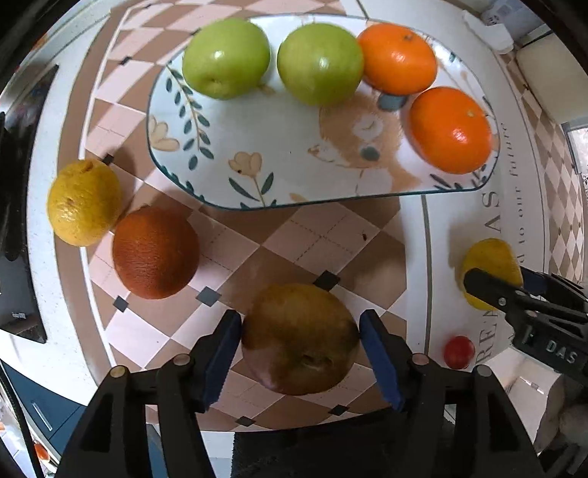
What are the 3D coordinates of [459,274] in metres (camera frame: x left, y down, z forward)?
(-0.141, 0.029, 0.161)

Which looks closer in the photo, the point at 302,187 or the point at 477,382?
the point at 477,382

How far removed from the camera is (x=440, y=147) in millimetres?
114

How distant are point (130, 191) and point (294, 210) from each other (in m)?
0.13

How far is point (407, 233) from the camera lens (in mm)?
157

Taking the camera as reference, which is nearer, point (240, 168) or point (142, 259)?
point (142, 259)

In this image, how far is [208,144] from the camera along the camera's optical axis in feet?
0.45

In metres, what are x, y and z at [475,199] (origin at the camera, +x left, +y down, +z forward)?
(-0.162, -0.038, 0.160)

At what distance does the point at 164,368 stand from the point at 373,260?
14.1cm

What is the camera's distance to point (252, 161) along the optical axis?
0.14 meters

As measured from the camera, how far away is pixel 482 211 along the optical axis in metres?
0.16

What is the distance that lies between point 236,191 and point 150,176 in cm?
7.7

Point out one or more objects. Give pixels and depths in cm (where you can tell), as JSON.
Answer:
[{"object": "yellow lemon", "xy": [84, 202]}, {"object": "dark orange", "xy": [156, 252], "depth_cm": 10.2}, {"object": "brownish pear", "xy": [299, 337], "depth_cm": 9.4}, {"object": "patterned plate", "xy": [282, 153], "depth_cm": 14.1}]

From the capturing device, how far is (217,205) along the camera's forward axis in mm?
120

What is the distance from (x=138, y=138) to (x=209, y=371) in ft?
0.57

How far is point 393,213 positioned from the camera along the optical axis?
0.16m

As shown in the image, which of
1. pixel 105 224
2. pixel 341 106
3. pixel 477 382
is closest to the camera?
pixel 477 382

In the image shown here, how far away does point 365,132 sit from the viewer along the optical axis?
0.14m
